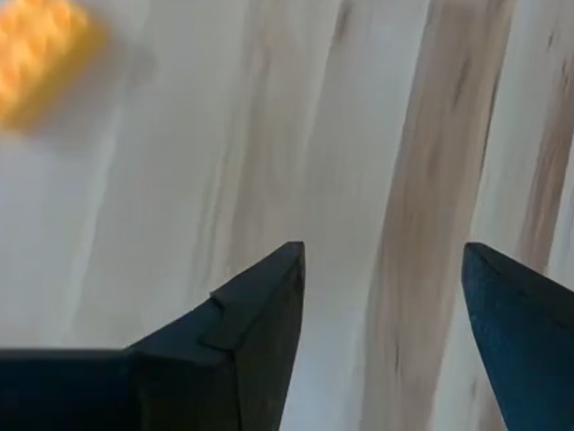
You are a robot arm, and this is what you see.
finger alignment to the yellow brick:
left: 0.149 m; up: 0.048 m
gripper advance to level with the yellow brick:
0.104 m
